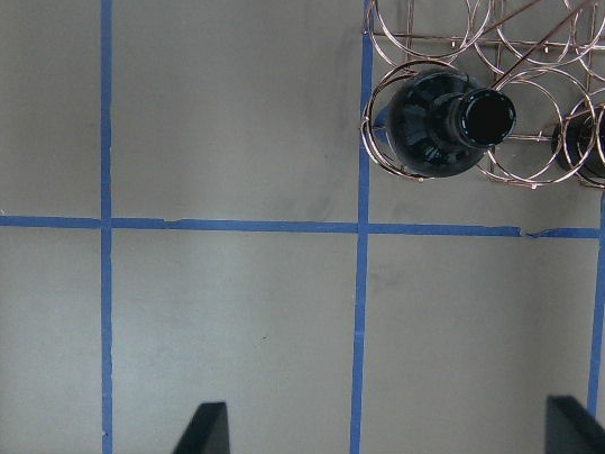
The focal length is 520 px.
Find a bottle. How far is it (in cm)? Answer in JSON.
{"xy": [443, 119], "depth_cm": 27.6}
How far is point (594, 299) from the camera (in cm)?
51.6
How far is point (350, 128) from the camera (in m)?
0.49
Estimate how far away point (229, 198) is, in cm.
49.6
